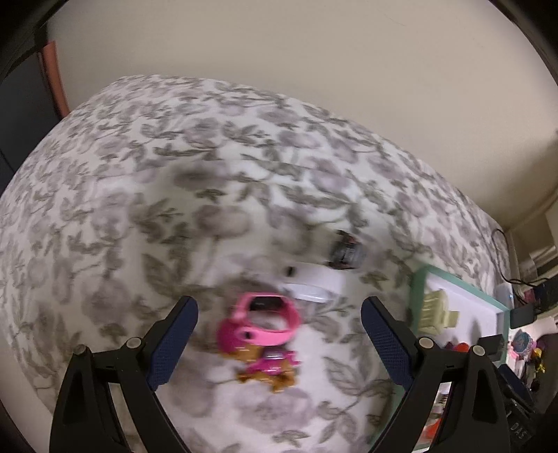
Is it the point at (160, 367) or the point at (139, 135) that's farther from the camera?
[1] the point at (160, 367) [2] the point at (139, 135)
2
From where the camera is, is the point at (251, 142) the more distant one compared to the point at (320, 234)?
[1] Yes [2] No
1
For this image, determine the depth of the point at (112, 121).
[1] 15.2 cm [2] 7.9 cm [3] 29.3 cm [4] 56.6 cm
3
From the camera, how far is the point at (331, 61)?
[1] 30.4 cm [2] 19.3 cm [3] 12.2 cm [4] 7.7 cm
1
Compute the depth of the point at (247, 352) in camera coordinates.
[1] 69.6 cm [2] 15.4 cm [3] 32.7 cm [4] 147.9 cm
2
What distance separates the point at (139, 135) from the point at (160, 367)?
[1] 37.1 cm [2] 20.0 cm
1
